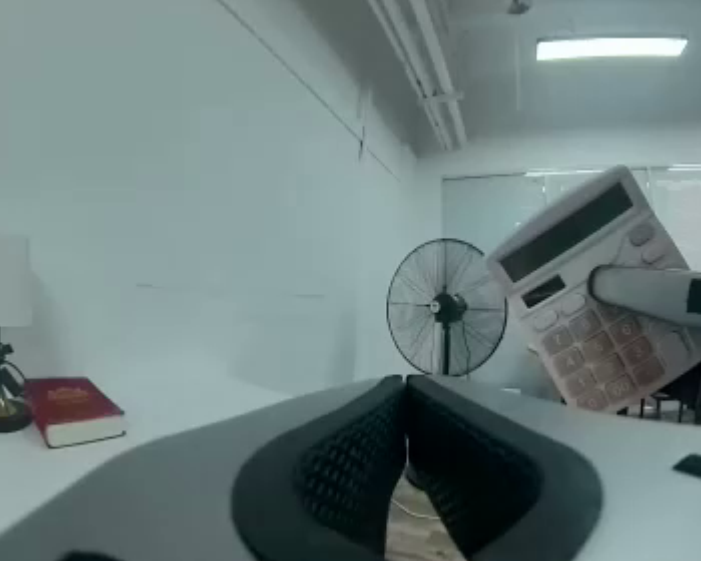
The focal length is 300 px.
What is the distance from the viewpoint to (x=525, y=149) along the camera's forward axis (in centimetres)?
256.0

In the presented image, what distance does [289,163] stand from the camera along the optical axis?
1.39 meters

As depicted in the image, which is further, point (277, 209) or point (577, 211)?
point (277, 209)

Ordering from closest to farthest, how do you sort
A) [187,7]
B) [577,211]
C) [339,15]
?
1. [577,211]
2. [187,7]
3. [339,15]

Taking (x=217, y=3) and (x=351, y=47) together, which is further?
(x=351, y=47)

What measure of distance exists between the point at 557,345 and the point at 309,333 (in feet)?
4.74

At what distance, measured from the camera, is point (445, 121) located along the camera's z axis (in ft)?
8.34

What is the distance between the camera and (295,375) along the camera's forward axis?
1471 mm

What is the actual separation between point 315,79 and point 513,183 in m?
2.17

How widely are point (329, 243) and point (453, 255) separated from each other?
0.71 m

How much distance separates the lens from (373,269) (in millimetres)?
2208

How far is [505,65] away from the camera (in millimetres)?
2301

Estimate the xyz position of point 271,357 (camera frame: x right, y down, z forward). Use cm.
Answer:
(-34.7, 34.0, 133.1)

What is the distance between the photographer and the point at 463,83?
2600 mm

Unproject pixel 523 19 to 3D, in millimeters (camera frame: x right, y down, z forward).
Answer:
(1506, -2325, 1817)

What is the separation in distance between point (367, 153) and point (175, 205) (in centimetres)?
152.8

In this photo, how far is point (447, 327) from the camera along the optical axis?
1.67 meters

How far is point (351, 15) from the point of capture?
1.77 m

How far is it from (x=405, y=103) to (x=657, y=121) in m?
2.77

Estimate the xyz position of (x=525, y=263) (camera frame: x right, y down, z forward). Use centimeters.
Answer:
(12.1, -0.9, 18.9)

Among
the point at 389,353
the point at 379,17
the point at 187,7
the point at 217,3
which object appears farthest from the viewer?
the point at 389,353

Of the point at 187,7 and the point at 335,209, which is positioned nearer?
the point at 187,7

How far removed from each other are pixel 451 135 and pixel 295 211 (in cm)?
217.1
